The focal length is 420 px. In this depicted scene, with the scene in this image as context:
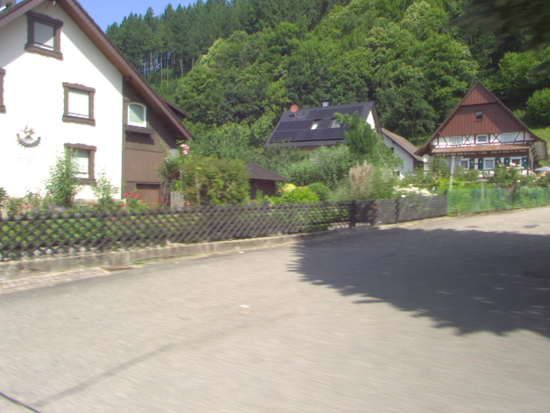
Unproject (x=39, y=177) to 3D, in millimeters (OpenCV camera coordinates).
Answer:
(-9552, -1117, 17089)

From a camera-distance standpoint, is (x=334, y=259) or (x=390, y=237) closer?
(x=334, y=259)

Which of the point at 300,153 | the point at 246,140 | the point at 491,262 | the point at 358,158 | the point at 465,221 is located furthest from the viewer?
the point at 246,140

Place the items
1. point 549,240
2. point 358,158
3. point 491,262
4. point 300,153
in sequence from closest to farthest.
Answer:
point 491,262 < point 549,240 < point 358,158 < point 300,153

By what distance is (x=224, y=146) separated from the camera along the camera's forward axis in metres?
41.3

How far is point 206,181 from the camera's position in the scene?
12772 mm

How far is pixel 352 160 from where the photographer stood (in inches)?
817

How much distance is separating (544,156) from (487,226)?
44473 millimetres

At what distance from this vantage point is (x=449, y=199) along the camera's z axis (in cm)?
1738

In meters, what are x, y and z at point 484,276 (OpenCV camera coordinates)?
(3.41, 1.10, 6.93)

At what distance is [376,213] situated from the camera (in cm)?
1393

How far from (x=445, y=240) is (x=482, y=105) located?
36.9 meters

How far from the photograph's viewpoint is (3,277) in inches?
293

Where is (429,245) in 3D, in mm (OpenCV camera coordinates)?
(3881, 922, 10648)

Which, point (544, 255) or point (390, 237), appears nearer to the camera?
point (544, 255)

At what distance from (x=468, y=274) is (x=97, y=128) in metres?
16.8

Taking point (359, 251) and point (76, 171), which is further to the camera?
point (76, 171)

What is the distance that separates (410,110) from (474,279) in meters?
76.8

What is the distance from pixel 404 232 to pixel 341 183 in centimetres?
707

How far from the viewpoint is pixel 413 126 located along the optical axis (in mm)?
79010

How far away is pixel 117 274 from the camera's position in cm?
776

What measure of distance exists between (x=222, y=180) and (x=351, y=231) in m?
4.33

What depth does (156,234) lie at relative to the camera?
908 centimetres
